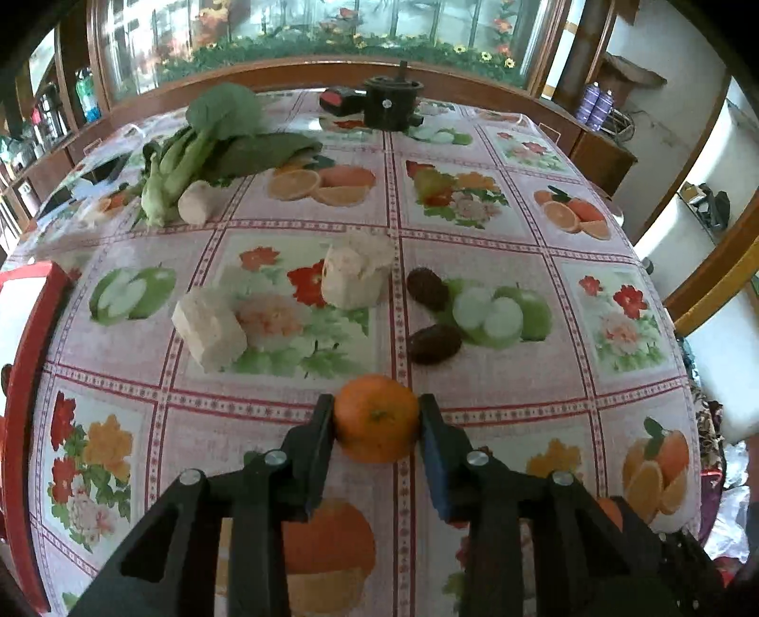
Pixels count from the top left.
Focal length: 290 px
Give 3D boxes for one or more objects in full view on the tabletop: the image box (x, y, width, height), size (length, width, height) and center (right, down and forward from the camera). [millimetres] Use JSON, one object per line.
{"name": "dark brown oval fruit", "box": [406, 267, 43, 45], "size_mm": [24, 15, 15], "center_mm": [26, -9, 158]}

